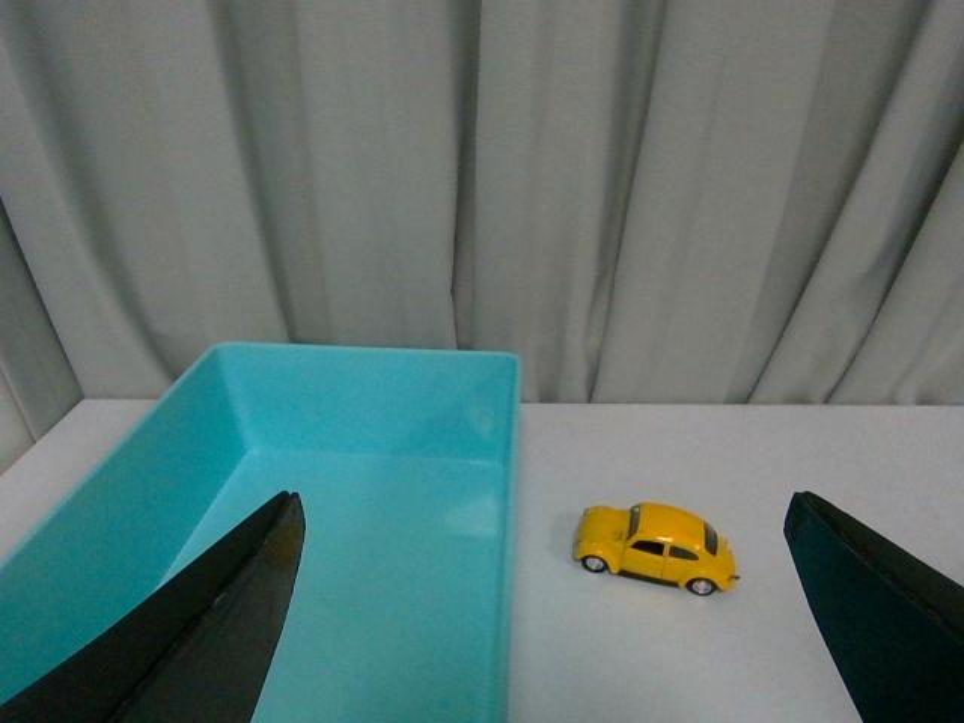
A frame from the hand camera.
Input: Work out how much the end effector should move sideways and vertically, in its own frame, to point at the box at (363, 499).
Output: Left: 9.9 cm / down: 24.7 cm
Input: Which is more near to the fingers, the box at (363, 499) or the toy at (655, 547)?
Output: The toy
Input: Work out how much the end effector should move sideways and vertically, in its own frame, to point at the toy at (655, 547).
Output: Right: 10.3 cm / down: 22.1 cm
